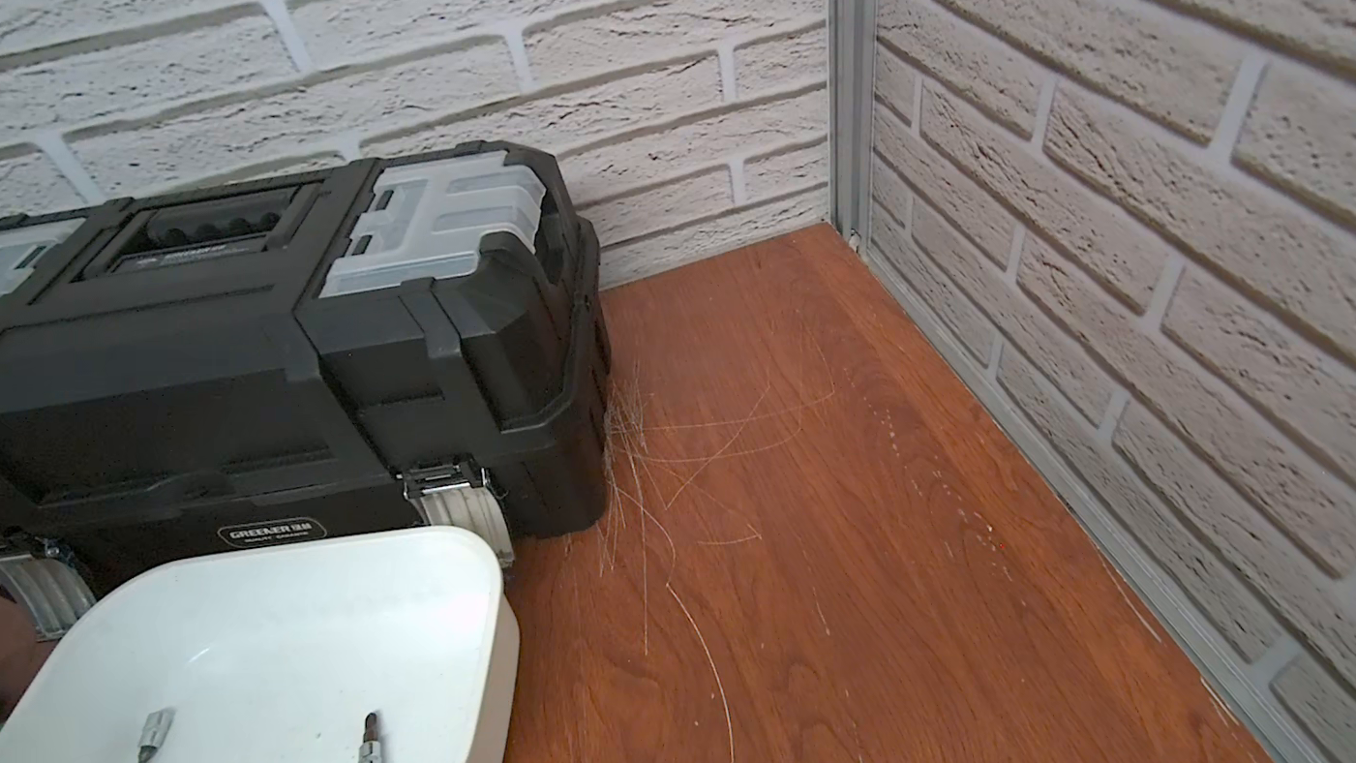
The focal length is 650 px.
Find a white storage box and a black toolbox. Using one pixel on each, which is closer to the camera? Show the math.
White storage box: pixel (280, 640), depth ≈ 39.9 cm
Black toolbox: pixel (318, 353), depth ≈ 31.7 cm
Depths: 31.7 < 39.9
Answer: black toolbox
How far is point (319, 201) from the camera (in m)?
0.390
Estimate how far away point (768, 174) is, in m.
0.632
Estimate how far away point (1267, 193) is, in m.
0.281
